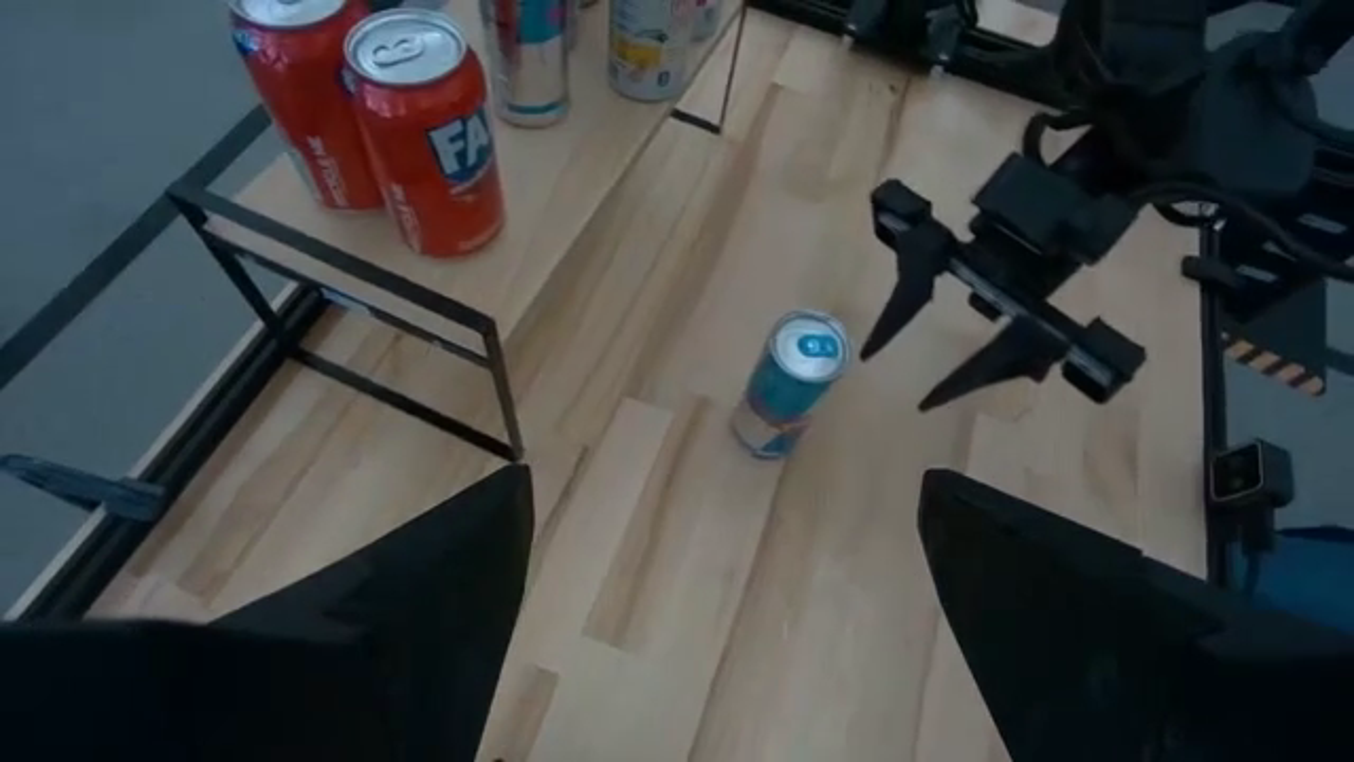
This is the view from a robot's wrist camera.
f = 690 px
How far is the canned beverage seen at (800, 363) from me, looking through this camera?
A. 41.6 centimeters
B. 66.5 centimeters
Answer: A
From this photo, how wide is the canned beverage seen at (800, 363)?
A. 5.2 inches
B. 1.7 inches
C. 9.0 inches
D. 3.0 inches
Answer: B
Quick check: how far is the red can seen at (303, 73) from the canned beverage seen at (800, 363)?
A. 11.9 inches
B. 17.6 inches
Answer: A
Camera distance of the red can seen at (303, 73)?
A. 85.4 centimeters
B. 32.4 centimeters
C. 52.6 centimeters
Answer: B
